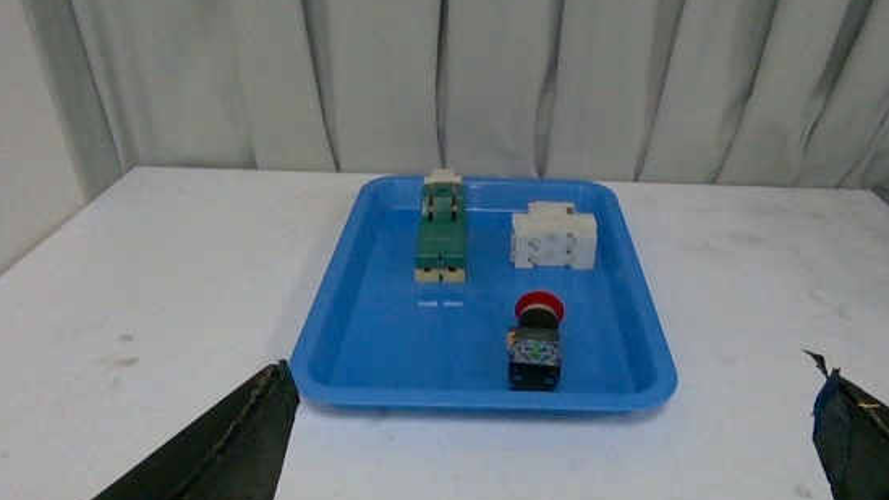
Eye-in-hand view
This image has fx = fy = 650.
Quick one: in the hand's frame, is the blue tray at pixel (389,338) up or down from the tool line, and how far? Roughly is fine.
down by 26 cm
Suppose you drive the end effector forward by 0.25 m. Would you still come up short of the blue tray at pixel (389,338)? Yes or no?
yes
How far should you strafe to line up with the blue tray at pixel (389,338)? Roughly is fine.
left by 9 cm
